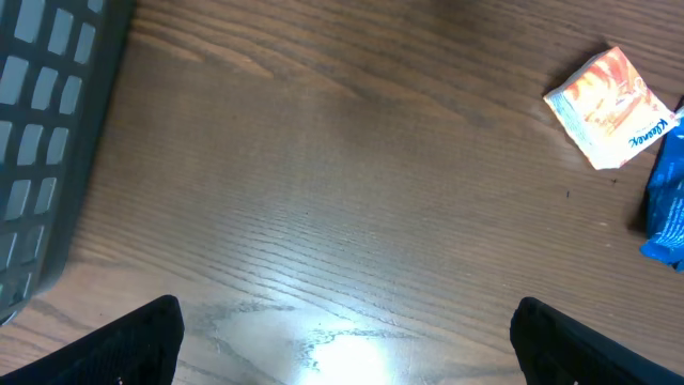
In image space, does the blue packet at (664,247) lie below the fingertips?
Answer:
No.
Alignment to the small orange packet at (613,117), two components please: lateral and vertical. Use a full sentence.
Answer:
To line the gripper up with the small orange packet at (613,117), it should move 19.7 centimeters right and 1.2 centimeters up.
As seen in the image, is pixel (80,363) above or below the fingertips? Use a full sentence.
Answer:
Pixel (80,363) appears below the fingertips in the image.
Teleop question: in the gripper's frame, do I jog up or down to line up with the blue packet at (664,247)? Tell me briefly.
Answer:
Shift down.
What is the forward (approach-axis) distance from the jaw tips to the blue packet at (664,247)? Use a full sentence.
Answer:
The remaining forward travel before the fingers are even with the blue packet at (664,247) is 15.8 centimeters.
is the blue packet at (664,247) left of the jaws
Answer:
no
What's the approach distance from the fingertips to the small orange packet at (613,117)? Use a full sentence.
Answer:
Depth-wise, along the approach, the small orange packet at (613,117) lies in front of the fingers by 17.9 centimeters.
